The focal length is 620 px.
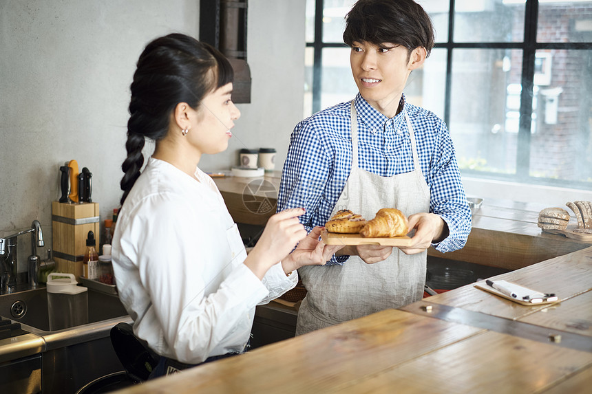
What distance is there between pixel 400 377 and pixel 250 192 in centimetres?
191

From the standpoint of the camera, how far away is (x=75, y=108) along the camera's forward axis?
273 cm

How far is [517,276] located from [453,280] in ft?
2.75

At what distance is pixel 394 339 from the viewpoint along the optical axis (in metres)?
1.03

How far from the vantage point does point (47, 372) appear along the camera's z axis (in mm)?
2156

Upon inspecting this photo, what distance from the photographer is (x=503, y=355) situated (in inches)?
38.3

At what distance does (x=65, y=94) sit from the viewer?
2.68 meters

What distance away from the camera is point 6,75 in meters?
2.49

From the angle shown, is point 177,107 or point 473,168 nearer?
point 177,107

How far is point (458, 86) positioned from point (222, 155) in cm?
277

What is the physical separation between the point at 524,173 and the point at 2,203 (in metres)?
4.04

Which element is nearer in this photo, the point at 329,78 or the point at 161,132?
the point at 161,132

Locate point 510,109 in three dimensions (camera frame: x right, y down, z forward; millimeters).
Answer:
(1815, -740, 5227)

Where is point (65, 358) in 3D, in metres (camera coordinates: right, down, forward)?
(-0.82, 0.57, 2.19)

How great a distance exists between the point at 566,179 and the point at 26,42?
4.11m

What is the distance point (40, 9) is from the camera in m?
2.57

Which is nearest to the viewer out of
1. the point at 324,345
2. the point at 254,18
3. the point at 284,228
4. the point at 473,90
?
the point at 324,345

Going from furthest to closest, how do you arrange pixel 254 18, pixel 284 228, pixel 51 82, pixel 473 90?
pixel 473 90 > pixel 254 18 > pixel 51 82 > pixel 284 228

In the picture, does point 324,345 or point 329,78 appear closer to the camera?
point 324,345

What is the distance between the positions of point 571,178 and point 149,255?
4589mm

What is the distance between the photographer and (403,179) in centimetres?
160

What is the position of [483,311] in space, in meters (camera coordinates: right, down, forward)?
(0.37, 0.22, 1.21)

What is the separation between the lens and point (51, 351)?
2152 mm
